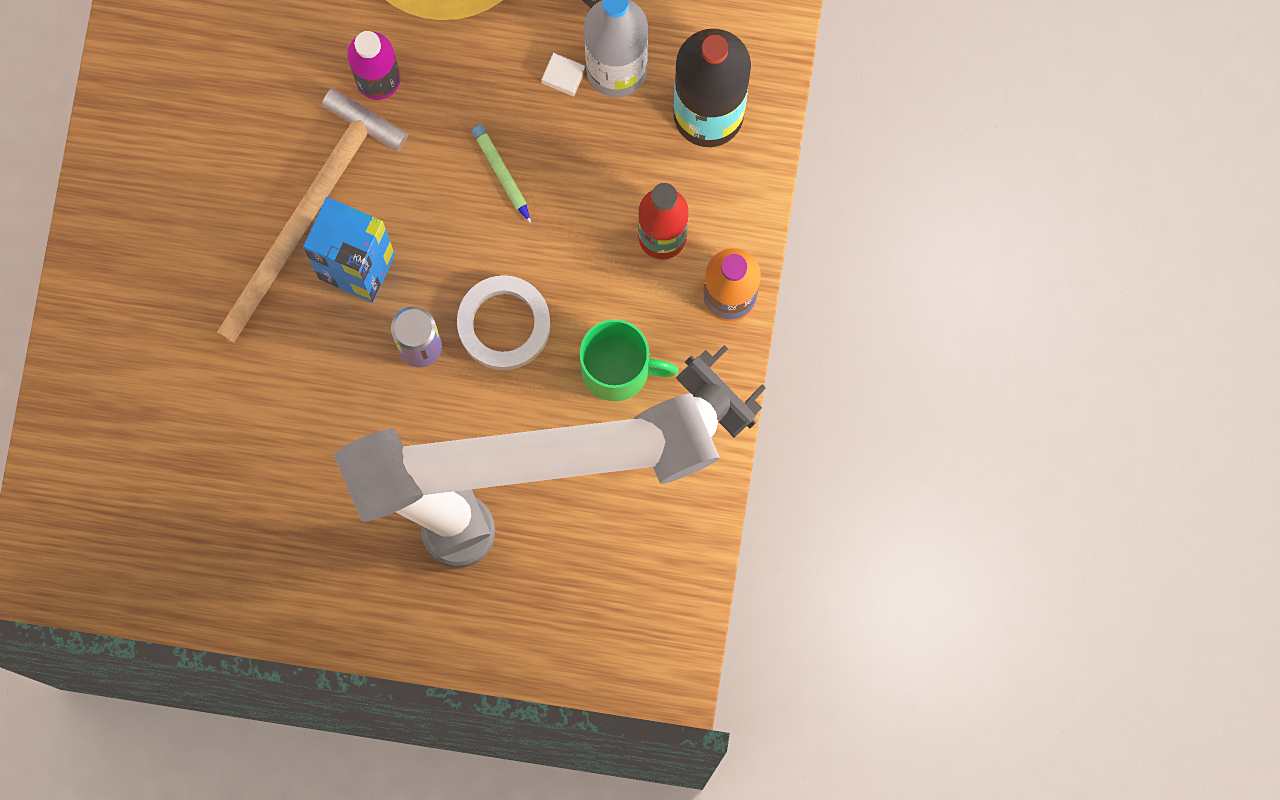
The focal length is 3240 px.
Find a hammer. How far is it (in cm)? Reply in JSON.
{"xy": [312, 201], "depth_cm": 397.7}
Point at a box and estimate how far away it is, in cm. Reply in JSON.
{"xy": [349, 249], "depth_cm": 378.7}
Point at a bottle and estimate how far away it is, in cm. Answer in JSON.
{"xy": [374, 65], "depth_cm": 389.3}
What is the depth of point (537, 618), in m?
3.925
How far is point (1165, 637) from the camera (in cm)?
461.0
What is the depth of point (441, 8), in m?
4.028
